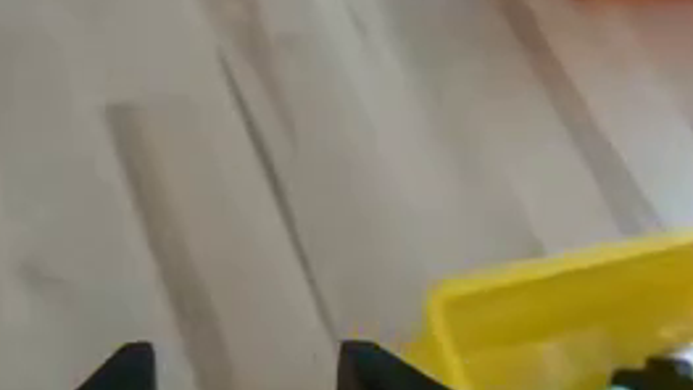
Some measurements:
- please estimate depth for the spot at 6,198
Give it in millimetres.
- About 230 millimetres.
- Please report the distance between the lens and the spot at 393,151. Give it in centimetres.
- Estimated at 29.3 centimetres.
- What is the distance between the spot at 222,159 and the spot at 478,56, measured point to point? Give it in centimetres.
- Best guess: 11.1 centimetres.
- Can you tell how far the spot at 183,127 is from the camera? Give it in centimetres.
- Maybe 26.3 centimetres.
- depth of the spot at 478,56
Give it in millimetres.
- 326 millimetres, roughly.
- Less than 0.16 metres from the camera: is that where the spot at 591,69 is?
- No.
